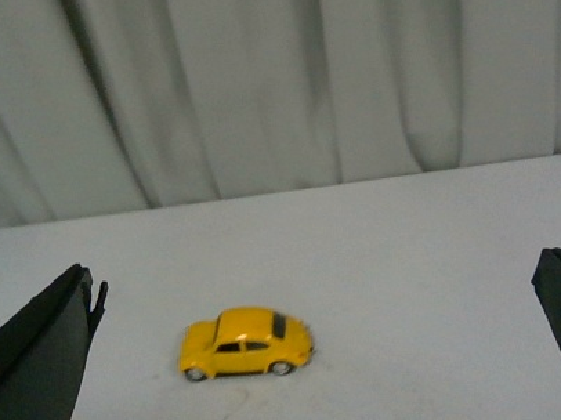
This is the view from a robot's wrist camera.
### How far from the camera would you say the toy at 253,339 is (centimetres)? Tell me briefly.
Measured from the camera, the toy at 253,339 is 41.4 centimetres away.

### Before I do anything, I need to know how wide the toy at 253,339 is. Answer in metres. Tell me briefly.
For the toy at 253,339, the width is 0.049 metres.

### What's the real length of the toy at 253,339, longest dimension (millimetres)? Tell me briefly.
Measured end to end, the toy at 253,339 is approximately 103 millimetres.

